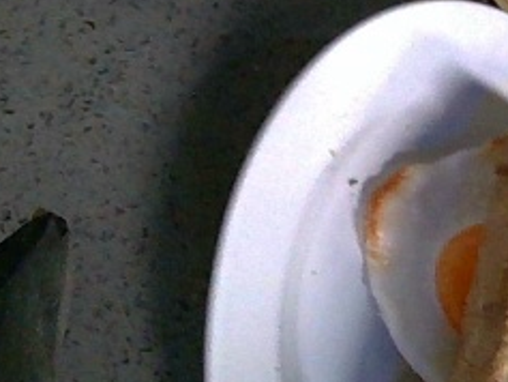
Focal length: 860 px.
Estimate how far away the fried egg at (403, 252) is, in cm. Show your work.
True span ≈ 3.3 cm
Endpoints: (364, 244), (475, 269)
Span in pixels = √((475 - 364)² + (269 - 244)²) = 114 px
Depth = focal length · true span / span in pixels = 860 · 3.3 / 114 = 24.9 cm
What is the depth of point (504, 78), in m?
0.29
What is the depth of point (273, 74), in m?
0.25
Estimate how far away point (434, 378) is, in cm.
24.4
